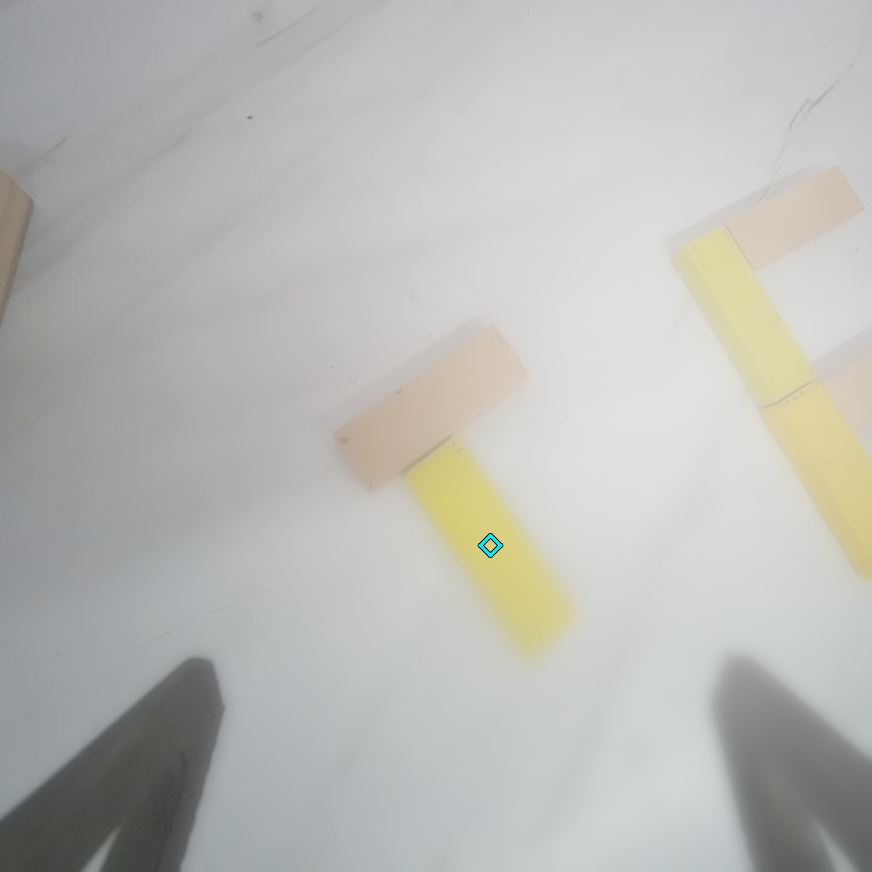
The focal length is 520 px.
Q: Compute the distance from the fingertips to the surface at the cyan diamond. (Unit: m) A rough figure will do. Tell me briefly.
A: About 0.13 m from the surface at the cyan diamond.
